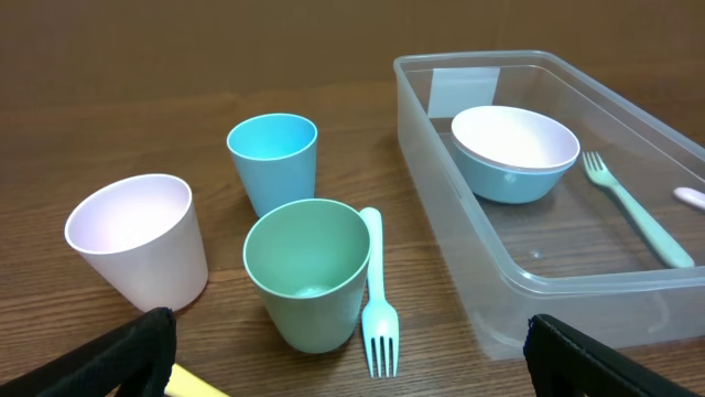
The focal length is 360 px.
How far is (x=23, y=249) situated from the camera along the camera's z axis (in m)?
0.32

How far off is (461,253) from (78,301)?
0.29m

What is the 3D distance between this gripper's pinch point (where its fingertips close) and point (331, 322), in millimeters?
119

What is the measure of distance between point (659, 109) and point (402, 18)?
401 mm

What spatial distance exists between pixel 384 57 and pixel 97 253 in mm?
505

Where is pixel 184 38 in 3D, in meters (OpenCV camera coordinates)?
(-0.247, -0.235, 0.517)

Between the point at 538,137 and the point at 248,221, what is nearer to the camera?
the point at 248,221

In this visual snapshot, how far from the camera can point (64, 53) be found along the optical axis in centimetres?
50.5

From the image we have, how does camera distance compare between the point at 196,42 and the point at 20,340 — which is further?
the point at 196,42

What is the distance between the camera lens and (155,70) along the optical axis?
537mm

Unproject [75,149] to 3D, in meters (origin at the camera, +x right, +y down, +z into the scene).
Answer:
(-0.353, -0.064, 0.448)

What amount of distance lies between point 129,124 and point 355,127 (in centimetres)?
31.7

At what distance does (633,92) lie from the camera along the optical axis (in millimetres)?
564

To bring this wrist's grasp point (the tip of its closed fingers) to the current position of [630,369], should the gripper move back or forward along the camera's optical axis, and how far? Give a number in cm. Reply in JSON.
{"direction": "back", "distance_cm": 3.1}

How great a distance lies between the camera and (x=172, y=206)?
267mm

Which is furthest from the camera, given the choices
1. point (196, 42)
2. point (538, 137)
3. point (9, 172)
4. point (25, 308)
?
point (196, 42)

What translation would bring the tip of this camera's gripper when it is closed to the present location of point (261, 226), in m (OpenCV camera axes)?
(-0.056, -0.017, 0.126)

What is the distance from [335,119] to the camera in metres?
0.50

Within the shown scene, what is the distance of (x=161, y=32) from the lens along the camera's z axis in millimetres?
507

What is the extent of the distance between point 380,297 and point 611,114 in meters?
0.27

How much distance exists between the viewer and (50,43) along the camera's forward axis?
0.49 m

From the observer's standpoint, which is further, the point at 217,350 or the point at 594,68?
the point at 594,68

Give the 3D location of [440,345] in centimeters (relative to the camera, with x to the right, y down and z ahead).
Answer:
(5.9, 10.1, 24.7)

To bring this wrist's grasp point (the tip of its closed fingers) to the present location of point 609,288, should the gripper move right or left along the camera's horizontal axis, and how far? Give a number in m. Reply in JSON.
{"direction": "right", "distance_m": 0.123}

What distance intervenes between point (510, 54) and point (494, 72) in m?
0.03

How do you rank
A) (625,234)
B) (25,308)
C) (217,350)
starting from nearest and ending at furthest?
1. (217,350)
2. (25,308)
3. (625,234)

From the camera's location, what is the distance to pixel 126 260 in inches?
8.29
